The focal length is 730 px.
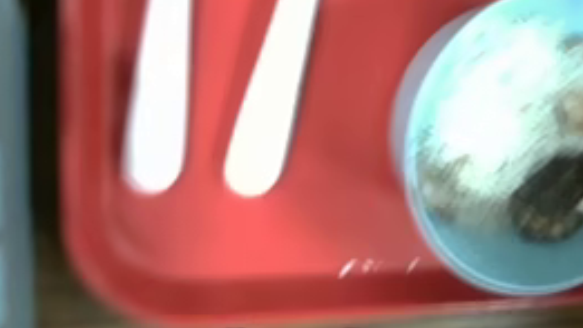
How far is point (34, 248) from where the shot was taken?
0.280 meters

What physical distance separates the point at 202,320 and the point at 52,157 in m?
0.085

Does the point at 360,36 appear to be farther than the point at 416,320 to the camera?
No

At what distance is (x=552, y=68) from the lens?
0.959 ft

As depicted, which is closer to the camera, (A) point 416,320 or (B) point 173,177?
(B) point 173,177

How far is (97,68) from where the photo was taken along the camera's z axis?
263mm

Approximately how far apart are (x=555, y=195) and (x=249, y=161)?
0.125 meters

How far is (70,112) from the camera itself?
0.838ft

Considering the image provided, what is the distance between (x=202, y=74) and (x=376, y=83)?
71 millimetres

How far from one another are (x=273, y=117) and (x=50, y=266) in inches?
4.06

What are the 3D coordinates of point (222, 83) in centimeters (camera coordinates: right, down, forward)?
(-2.7, -3.1, 28.0)

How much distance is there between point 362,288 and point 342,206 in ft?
0.120

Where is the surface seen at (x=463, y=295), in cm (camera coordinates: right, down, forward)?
(7.5, 5.7, 31.8)

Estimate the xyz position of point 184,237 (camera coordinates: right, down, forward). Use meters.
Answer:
(-0.043, 0.029, 0.293)

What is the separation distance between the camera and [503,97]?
0.295m

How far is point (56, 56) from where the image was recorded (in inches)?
10.34

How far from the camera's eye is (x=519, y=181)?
0.303m

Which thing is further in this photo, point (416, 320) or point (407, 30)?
point (416, 320)

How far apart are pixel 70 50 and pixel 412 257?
0.168 metres

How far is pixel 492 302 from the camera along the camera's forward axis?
0.321 m

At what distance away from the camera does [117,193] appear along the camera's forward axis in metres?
0.281
